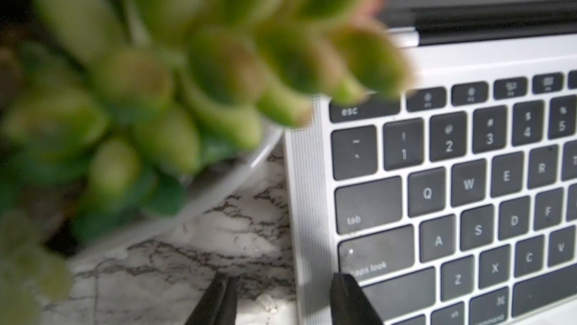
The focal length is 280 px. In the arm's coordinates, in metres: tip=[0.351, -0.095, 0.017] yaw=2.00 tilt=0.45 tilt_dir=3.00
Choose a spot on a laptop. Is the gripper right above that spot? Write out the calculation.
Laptop: pixel (483, 194)
Spot straight below the gripper: (278, 277)
Gap right in the picture ≈ 0.086 m
Gap up in the picture ≈ 0.023 m
Picture right, in the arm's axes = (cos(yaw), sin(yaw)) = (cos(2.00), sin(2.00)) = (-0.416, 0.909)
Picture up, in the arm's axes = (-sin(yaw), cos(yaw)) = (-0.909, -0.416)
Move = gap right × picture right + gap up × picture up = 0.086 × (-0.416, 0.909) + 0.023 × (-0.909, -0.416) = (-0.057, 0.069) m
Goal = tip + move = (0.351, -0.095) + (-0.057, 0.069) = (0.294, -0.026) m
Distance to move = √((-0.057)² + 0.069²) = 0.089 m
Lined up (within 0.02 m)? 0.089 ≥ 0.02, so no
